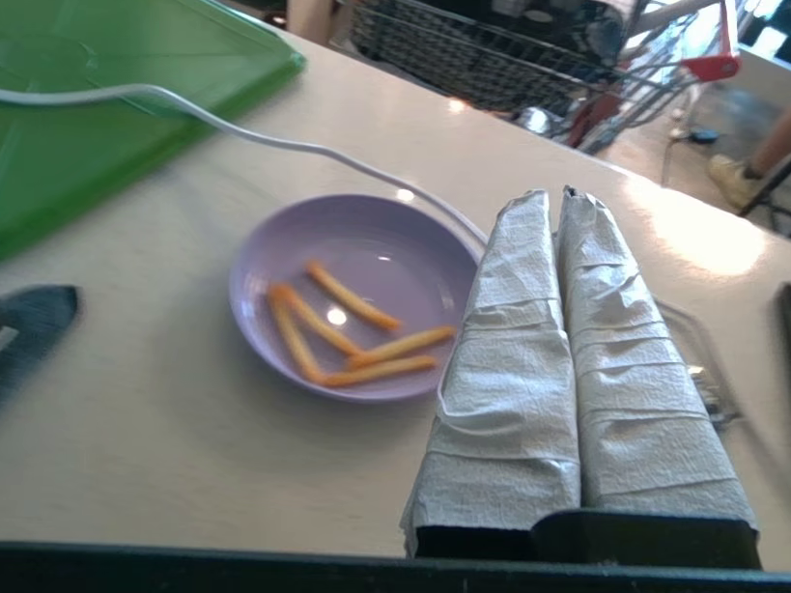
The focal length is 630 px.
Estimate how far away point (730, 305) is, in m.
0.626
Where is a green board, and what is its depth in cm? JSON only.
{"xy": [65, 19], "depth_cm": 60.6}
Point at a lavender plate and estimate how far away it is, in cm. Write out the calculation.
Pixel: (395, 256)
Opposite edges: (239, 257), (441, 325)
Span in pixels = sqrt((441 - 239)^2 + (325 - 257)^2) = 213 px
Actual span ≈ 16.2 cm
Distance from the camera = focal length * actual span / span in pixels = 630 * 16.2 / 213 = 47.9 cm
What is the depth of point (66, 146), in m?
0.506
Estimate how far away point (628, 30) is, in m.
1.007
